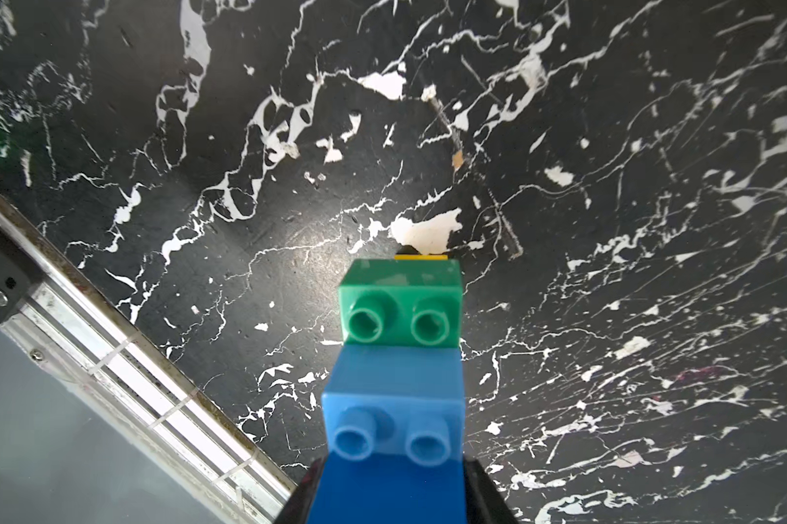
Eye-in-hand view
**Question:** Tell me the distance between the camera and the dark blue brick seen at column 388, row 504. Roughly is fine.
**Answer:** 69 mm

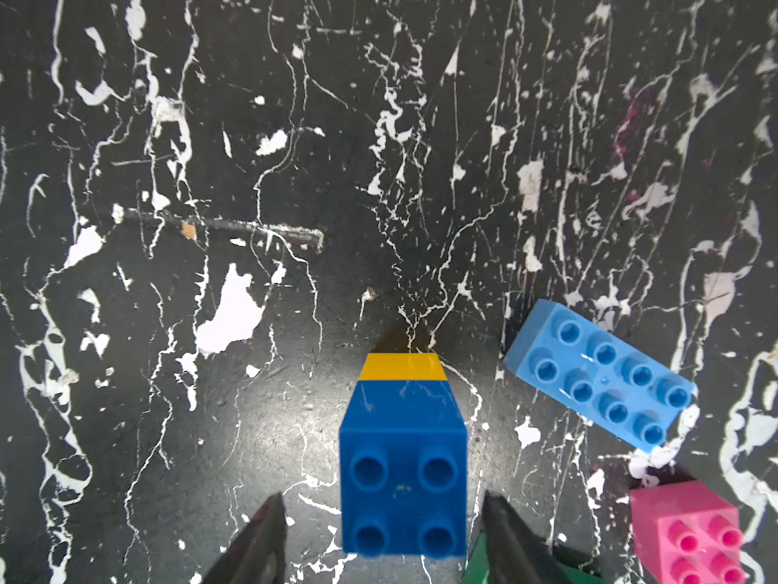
**Question:** Tell me the distance between the camera and the dark blue brick seen at column 404, row 472. Roughly is fine.
**Answer:** 82 mm

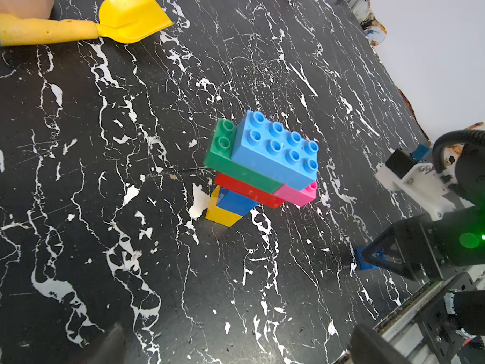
**Question:** Tell me the distance between the camera and the light blue block seen at column 261, row 167. Roughly is fine.
**Answer:** 170 mm

